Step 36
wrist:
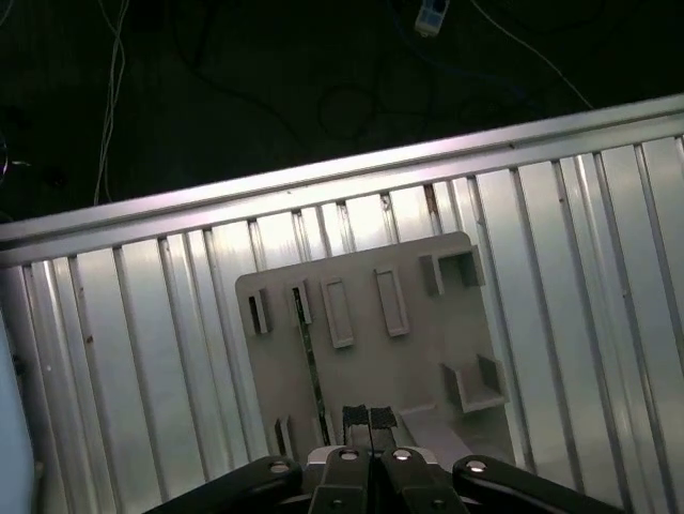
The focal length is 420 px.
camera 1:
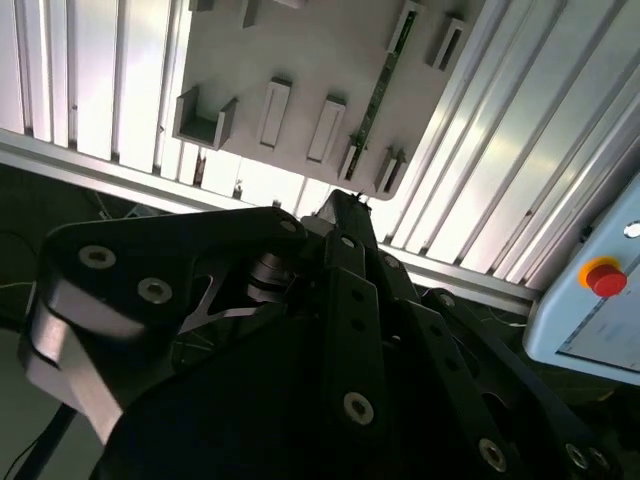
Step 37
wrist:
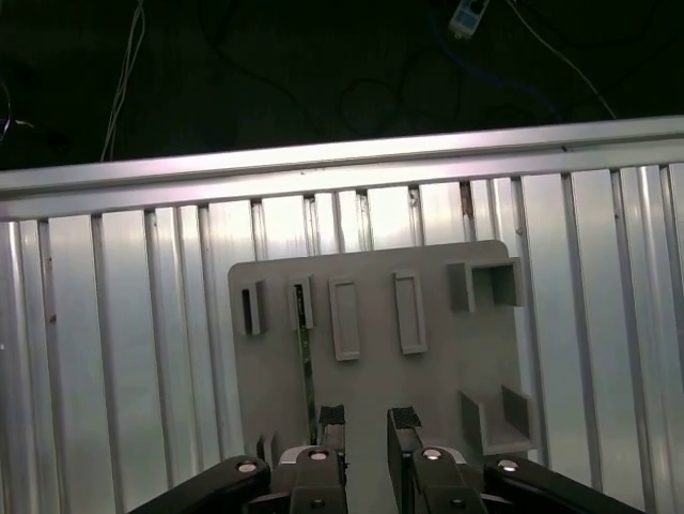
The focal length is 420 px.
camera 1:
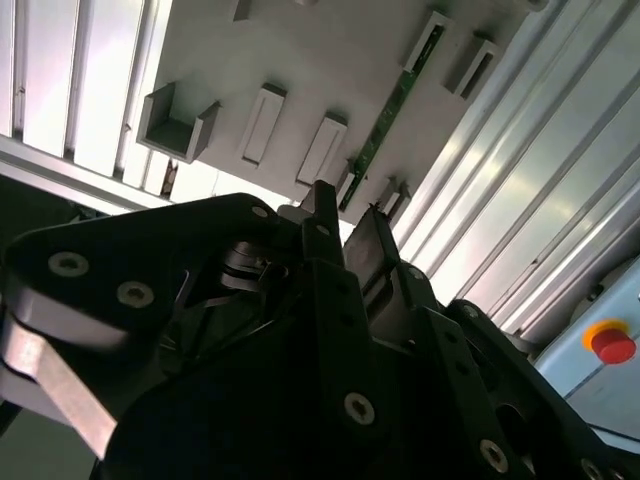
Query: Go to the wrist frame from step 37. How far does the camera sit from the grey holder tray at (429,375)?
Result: About 309 mm from the camera.
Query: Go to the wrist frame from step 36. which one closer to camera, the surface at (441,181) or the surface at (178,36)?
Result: The surface at (441,181), it seems.
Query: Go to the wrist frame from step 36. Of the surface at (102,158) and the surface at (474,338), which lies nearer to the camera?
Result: The surface at (474,338) is in front.
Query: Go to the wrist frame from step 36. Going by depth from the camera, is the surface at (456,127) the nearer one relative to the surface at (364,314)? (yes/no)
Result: No.
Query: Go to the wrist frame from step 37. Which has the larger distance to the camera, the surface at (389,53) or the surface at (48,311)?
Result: Looks like the surface at (389,53).
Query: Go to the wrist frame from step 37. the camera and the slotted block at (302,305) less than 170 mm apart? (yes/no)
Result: No.
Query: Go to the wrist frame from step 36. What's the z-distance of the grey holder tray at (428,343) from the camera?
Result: The grey holder tray at (428,343) sits about 364 mm away.
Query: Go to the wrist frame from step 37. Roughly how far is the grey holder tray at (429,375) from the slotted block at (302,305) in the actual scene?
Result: ~106 mm
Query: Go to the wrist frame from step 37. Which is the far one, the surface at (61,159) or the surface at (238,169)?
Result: Farther: the surface at (61,159)
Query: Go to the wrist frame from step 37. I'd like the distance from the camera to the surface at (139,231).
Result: 315 mm from the camera.
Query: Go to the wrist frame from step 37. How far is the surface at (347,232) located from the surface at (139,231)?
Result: About 156 mm.
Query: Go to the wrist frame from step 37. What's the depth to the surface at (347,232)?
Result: It's about 320 mm away.
